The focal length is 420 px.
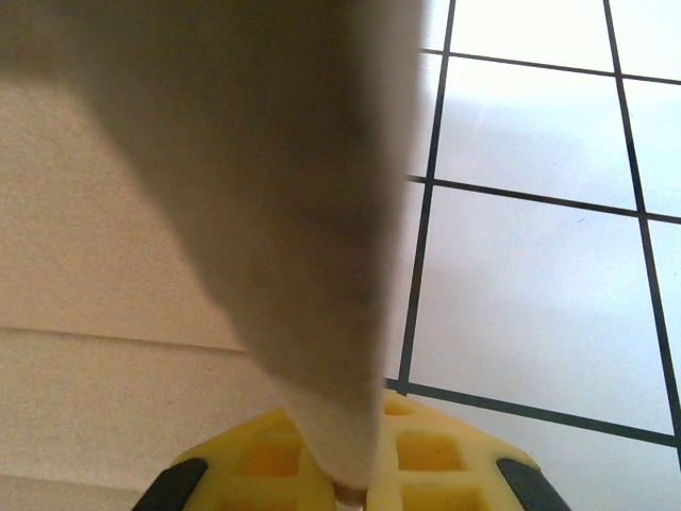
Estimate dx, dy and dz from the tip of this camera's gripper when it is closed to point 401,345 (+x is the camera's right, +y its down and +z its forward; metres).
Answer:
(0.022, -0.001, 0.073)

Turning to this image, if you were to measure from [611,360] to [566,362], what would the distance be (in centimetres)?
1.8

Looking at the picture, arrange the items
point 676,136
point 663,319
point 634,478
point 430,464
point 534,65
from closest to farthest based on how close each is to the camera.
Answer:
1. point 430,464
2. point 634,478
3. point 663,319
4. point 676,136
5. point 534,65

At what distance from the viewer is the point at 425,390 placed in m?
0.157

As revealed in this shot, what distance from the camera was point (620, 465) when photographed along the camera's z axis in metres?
0.144

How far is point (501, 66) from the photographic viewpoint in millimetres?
245

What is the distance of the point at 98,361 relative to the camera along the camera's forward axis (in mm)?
161

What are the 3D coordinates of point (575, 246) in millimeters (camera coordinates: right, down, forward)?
(105, -6, 187)

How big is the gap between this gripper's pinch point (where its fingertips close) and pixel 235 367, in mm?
79

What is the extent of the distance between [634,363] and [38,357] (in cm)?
23.2

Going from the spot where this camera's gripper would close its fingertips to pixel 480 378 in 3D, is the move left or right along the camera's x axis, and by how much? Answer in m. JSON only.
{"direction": "right", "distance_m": 0.051}

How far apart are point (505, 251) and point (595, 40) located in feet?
0.564

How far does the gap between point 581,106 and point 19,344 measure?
0.292m

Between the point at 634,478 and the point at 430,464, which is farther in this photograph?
the point at 634,478

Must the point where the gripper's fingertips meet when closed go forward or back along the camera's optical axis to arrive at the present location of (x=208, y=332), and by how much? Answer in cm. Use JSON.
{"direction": "forward", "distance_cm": 7.2}

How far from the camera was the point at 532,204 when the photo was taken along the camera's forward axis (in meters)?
0.198

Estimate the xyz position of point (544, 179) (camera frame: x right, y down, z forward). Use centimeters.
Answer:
(10.0, -3.9, 20.5)

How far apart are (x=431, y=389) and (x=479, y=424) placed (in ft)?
0.067

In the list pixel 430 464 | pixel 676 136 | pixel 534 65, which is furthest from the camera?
pixel 534 65

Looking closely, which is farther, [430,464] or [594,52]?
[594,52]

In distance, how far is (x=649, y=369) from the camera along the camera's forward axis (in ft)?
0.526

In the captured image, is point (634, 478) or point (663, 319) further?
point (663, 319)

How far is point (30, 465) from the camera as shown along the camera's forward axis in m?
0.146

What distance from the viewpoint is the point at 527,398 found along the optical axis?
15.5 cm

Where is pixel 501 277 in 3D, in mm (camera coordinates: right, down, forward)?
(69, 7, 180)

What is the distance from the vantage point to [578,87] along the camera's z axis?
0.237m

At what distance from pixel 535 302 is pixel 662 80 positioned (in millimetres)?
172
